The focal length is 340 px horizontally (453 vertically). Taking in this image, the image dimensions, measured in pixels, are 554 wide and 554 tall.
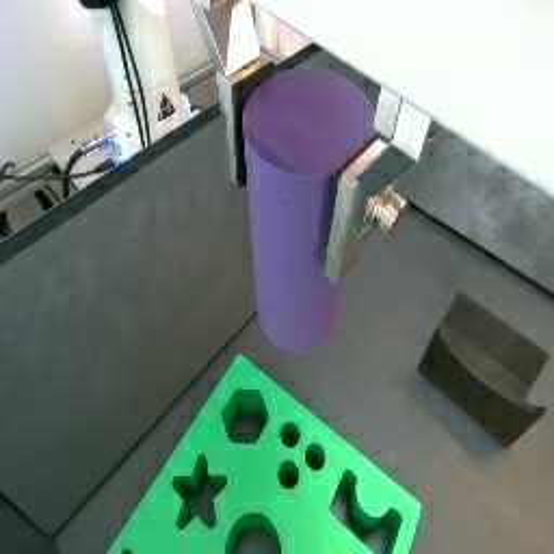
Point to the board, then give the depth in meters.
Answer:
[234, 379], 0.399 meters

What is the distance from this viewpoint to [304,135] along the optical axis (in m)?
0.127

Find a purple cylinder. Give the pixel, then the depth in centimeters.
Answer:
(293,217), 12.8 centimeters

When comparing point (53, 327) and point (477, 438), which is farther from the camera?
point (477, 438)

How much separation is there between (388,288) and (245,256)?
226 mm

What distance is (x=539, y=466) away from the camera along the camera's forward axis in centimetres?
39.3

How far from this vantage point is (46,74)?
0.739 metres

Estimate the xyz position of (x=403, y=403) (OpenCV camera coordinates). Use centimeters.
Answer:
(17.1, 12.0, 43.4)

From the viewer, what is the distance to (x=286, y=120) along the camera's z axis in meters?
0.132

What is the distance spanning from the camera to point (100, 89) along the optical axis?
2.734 ft

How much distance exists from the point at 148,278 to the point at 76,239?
0.277 feet

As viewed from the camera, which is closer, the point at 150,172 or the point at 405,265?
the point at 150,172

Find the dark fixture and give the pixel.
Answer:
(487, 364)

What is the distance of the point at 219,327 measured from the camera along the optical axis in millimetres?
470

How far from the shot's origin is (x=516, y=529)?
361 millimetres

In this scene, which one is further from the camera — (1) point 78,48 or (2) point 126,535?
(1) point 78,48

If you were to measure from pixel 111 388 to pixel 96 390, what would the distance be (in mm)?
16

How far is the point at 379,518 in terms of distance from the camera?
32.8 centimetres

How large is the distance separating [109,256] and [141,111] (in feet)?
0.839

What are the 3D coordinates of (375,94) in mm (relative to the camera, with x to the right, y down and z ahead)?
(199, -264, 639)
